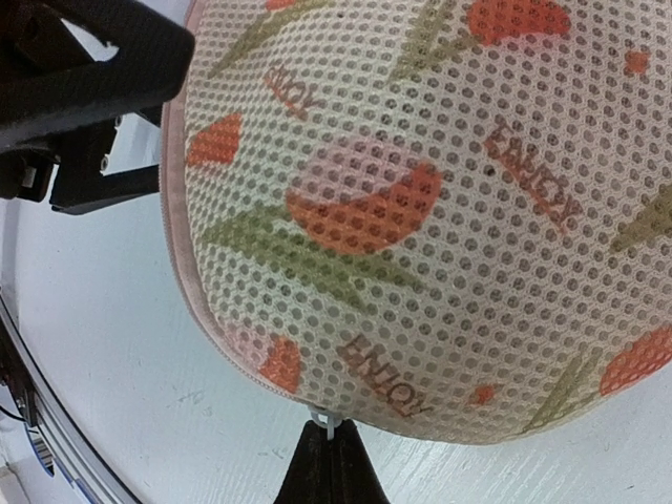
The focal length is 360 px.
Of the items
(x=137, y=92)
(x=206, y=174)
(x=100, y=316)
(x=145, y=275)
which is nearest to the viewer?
(x=137, y=92)

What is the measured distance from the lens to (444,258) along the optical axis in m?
0.068

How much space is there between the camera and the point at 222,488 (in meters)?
0.166

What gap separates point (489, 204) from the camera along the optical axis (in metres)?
0.064

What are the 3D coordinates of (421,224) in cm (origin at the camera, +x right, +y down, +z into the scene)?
(1.8, -0.6, 6.9)

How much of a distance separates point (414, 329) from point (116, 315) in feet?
0.653

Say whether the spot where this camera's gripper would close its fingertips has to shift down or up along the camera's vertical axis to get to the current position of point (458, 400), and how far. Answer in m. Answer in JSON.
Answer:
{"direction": "up", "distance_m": 0.020}

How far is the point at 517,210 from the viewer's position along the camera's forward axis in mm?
63

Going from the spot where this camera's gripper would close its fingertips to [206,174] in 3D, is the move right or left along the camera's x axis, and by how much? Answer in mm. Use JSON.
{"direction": "left", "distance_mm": 34}

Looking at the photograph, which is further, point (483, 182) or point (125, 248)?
point (125, 248)

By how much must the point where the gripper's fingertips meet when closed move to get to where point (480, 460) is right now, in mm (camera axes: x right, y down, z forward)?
(54, 24, 14)

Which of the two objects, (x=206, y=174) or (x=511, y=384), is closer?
(x=511, y=384)

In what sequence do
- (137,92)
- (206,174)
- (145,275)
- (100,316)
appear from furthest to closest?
(100,316)
(145,275)
(206,174)
(137,92)

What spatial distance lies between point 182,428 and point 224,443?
0.033 metres

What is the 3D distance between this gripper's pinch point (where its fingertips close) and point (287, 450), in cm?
6.5

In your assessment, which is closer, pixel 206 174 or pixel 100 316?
pixel 206 174

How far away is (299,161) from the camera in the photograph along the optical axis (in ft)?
0.262

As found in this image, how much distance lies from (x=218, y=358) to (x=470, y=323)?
0.126 metres

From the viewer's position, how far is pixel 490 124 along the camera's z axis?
0.207 feet

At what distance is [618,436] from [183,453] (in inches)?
8.42

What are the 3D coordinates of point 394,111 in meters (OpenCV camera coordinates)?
(0.014, -0.030, 0.071)

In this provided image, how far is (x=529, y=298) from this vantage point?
63 millimetres

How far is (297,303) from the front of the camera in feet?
0.254

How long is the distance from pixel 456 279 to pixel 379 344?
2.0 cm

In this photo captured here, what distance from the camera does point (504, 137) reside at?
0.204ft

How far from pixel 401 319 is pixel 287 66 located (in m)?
0.068

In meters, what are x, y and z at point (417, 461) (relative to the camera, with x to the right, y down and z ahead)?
(0.034, 0.079, 0.118)
